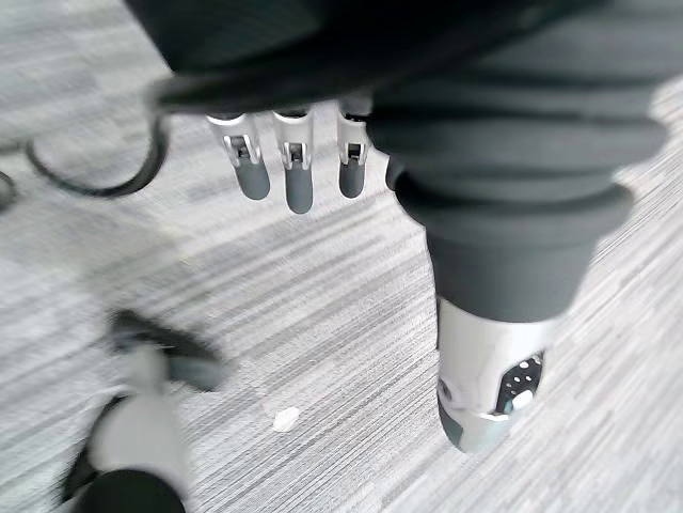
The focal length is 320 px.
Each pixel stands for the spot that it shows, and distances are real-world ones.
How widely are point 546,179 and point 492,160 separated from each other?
1.2 cm

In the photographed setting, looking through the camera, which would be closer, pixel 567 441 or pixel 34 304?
pixel 34 304

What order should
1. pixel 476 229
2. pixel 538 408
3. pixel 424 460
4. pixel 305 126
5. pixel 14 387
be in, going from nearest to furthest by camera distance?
1. pixel 476 229
2. pixel 305 126
3. pixel 14 387
4. pixel 424 460
5. pixel 538 408

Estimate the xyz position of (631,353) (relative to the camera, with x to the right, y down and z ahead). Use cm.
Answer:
(110.6, 34.5, 126.3)

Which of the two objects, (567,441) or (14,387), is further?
(567,441)

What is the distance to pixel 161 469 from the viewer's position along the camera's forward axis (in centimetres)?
27.8

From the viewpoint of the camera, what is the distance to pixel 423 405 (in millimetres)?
798

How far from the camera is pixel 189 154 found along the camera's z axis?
511 mm

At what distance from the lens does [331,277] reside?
2.160 feet

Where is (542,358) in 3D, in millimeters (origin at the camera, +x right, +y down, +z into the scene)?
(50, 24, 84)

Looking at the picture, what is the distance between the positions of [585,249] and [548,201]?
0.014m

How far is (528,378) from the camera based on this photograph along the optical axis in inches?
3.42

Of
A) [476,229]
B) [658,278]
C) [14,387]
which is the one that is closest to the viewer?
[476,229]

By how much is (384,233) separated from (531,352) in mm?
628

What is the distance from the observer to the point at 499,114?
0.055 meters

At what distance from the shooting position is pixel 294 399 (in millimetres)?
648

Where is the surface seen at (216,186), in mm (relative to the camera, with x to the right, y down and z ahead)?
(-222, -131, 540)

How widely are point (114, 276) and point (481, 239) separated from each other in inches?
22.60

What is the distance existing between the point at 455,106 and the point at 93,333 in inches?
23.85

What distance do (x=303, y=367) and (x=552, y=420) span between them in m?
0.910

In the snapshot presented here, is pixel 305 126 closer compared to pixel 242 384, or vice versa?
pixel 305 126

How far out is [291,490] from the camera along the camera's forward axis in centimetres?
66.7

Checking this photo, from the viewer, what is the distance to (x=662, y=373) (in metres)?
1.453
